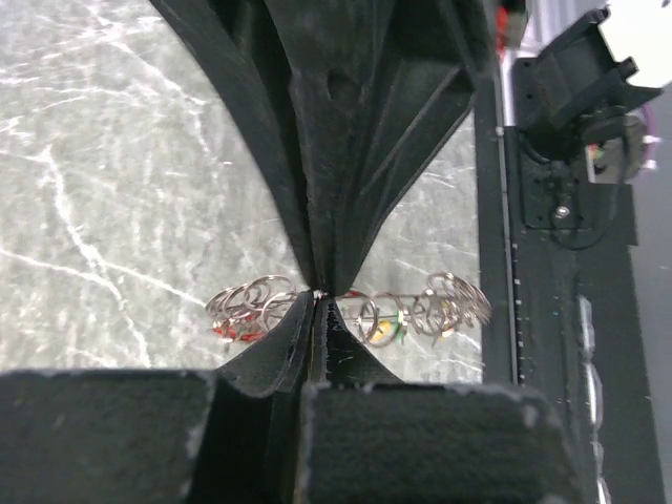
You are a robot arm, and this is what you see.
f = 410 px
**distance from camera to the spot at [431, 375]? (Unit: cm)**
It's roughly 40.5 centimeters from the lens.

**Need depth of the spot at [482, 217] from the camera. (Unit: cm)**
Somewhere near 43.8 centimeters.

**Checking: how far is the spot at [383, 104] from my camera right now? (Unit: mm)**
The spot at [383, 104] sits about 110 millimeters away.

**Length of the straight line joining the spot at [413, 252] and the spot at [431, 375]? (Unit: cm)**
It comes to 12.5 centimeters.

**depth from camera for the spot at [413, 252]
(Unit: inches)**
17.0 inches or so.

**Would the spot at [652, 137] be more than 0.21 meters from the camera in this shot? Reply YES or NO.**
YES

